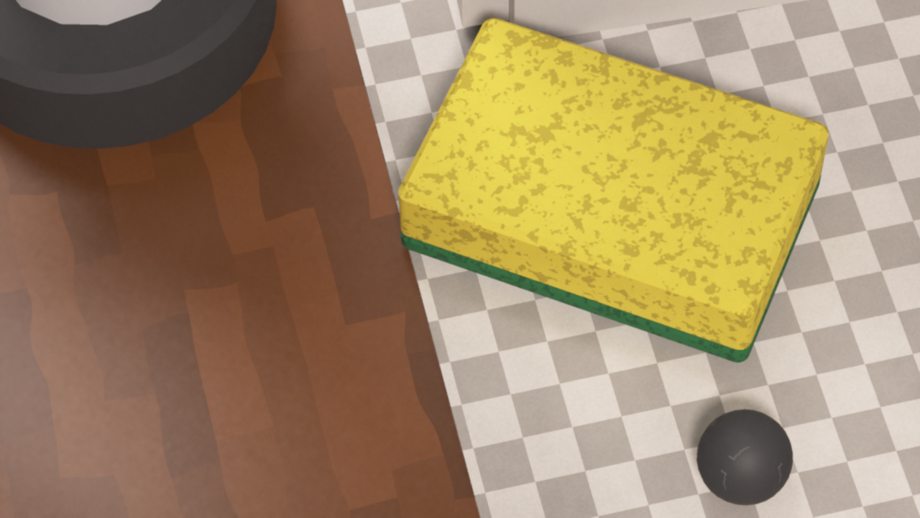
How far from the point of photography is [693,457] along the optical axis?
72.5cm

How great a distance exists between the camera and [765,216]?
73.3 centimetres

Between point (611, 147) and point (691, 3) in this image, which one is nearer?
point (611, 147)

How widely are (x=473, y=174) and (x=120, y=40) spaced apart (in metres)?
0.11

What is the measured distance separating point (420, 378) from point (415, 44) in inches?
4.43

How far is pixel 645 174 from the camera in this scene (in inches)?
29.16

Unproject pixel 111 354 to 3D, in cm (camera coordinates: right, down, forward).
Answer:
(-9.7, 2.6, 74.7)

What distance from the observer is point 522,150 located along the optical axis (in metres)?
0.74

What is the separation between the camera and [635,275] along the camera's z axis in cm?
72.5

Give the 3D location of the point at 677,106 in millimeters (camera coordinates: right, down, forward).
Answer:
(61, -42, 753)

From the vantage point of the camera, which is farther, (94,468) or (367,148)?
(367,148)

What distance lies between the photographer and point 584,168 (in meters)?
0.74

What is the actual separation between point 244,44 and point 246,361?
0.10 meters

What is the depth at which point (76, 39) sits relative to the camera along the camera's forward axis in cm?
76.2

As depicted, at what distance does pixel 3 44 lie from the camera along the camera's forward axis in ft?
2.50

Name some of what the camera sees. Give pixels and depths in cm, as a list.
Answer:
- ball [744, 457]: 69.8 cm

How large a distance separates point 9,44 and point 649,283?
7.64 inches
